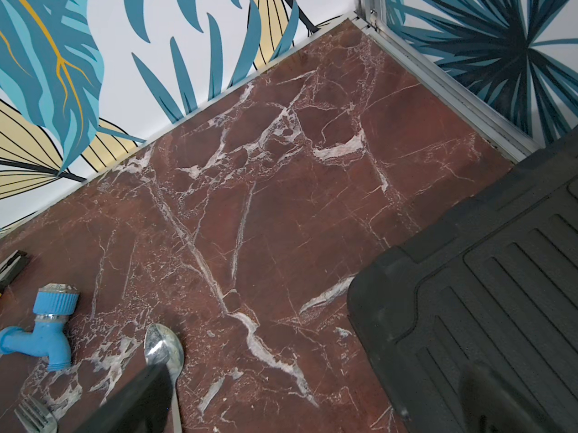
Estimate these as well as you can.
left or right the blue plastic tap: left
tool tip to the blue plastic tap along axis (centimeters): 16.6
